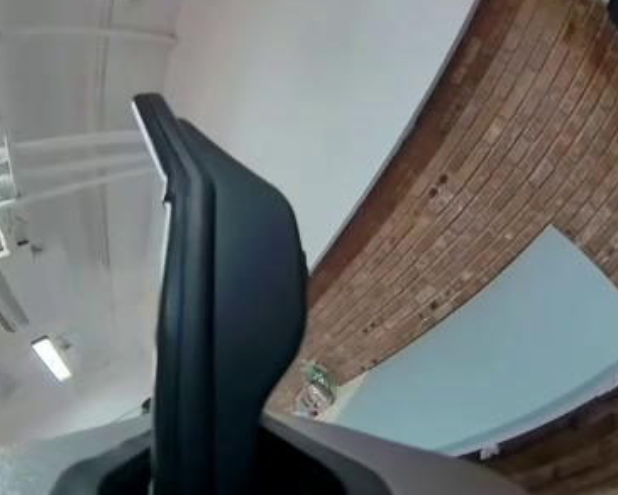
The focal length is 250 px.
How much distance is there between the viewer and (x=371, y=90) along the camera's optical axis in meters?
1.019

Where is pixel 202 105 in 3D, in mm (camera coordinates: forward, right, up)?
(1486, -623, 934)

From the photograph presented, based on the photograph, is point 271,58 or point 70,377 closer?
point 271,58

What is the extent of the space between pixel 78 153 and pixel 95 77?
1.873 feet

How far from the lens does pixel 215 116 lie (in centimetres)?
145.7

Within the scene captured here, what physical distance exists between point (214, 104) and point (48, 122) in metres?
1.170

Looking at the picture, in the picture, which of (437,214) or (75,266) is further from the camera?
(75,266)

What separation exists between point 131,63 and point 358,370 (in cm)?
252.3

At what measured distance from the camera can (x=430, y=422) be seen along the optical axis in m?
0.638

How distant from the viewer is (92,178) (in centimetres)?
127.3

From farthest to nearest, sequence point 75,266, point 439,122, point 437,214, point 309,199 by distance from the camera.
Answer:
point 75,266, point 309,199, point 437,214, point 439,122

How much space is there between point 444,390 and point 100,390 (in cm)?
467.3

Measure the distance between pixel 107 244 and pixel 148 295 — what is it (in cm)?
105.6

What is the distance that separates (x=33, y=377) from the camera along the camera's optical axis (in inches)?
78.67

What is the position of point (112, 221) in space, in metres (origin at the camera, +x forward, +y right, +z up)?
(1.941, -1.780, 0.307)

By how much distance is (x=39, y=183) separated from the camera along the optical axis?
3.249ft

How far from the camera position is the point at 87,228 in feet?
5.755

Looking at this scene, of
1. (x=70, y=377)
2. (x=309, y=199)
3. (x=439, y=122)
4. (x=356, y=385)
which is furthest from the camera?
(x=70, y=377)

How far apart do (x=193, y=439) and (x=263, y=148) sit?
1446 mm

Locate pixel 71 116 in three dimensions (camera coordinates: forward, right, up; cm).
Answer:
(123.2, -153.7, 101.2)

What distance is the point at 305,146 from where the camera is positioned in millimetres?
1240

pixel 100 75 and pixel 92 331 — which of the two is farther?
pixel 92 331

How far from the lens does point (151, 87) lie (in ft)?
5.026
